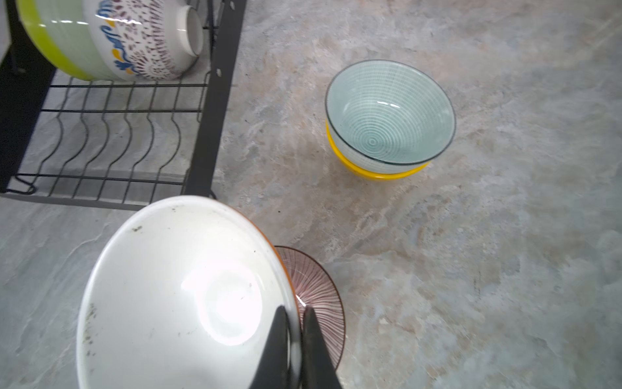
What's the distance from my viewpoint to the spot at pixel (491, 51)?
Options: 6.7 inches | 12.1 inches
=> 12.1 inches
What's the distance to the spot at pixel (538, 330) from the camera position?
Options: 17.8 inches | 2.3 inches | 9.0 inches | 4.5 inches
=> 9.0 inches
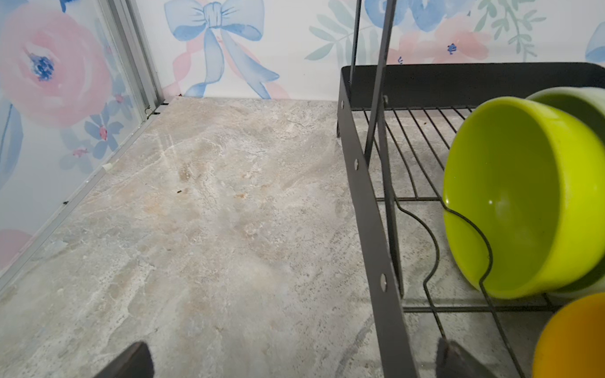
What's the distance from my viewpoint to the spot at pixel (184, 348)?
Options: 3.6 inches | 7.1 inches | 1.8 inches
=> 7.1 inches
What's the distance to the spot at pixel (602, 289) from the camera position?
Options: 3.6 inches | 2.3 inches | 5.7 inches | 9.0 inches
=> 5.7 inches
